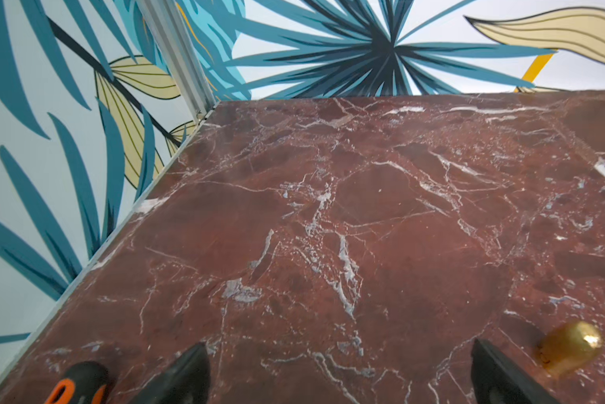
Query: For alignment with the orange-handled screwdriver at 65,401, what lateral step should the arm take in millimeters? Roughly is fine. Use signs: + is left.
Result: 149
Query: From the tips of the fingers, how far forward along the approach axis is the orange-handled screwdriver at 65,401 in millimeters? Roughly is fine.
Result: 20
Query: My camera shows the orange-handled screwdriver at 65,401; should I move up or down in this frame to point straight at it?
Result: down
